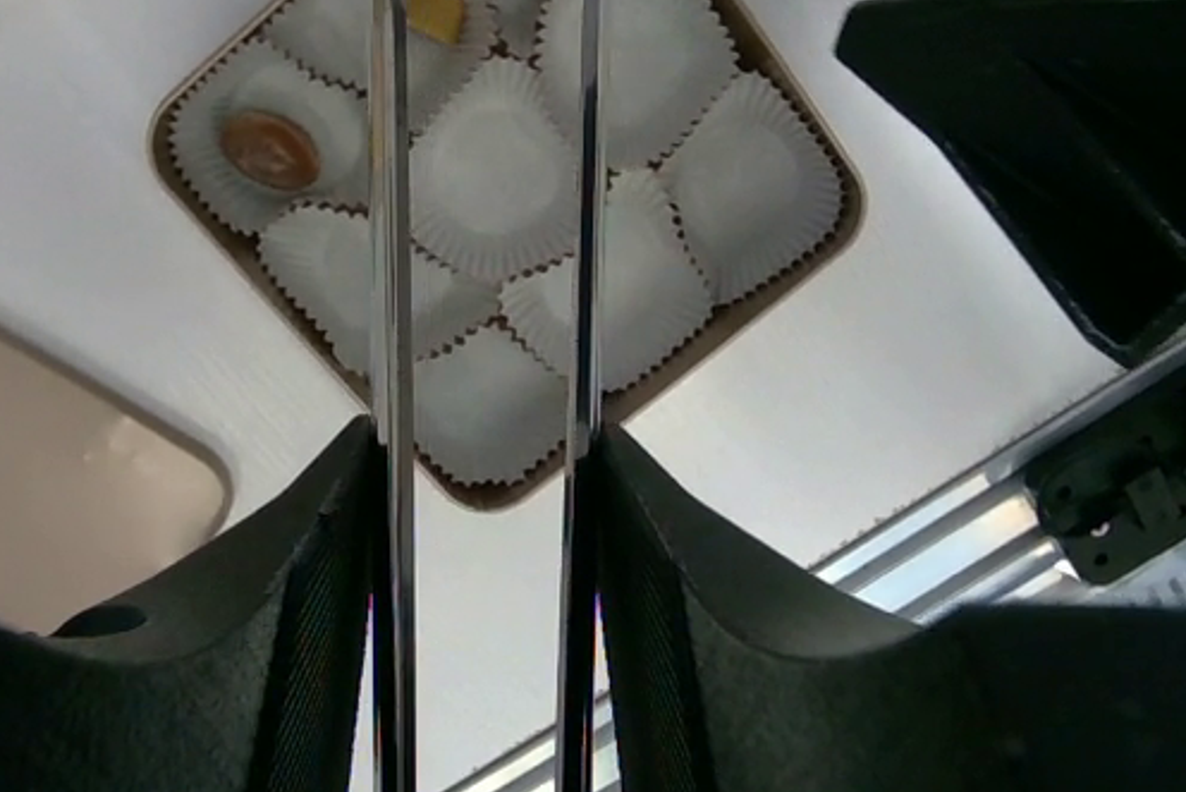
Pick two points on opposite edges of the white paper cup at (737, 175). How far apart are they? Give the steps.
Actual span ≈ 6.3 cm
Edges: (701, 121), (795, 262)
Span in the image = √((795 - 701)² + (262 - 121)²) = 169 px
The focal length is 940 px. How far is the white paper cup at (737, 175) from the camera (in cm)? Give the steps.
Distance = focal length · actual span / span in the image = 940 · 6.3 / 169 = 35.0 cm
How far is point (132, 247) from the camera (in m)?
0.364
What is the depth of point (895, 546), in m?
0.419
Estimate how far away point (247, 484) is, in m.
0.392
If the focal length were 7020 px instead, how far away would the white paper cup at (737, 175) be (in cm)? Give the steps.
Distance = focal length · actual span / span in the image = 7020 · 6.3 / 169 = 261.7 cm
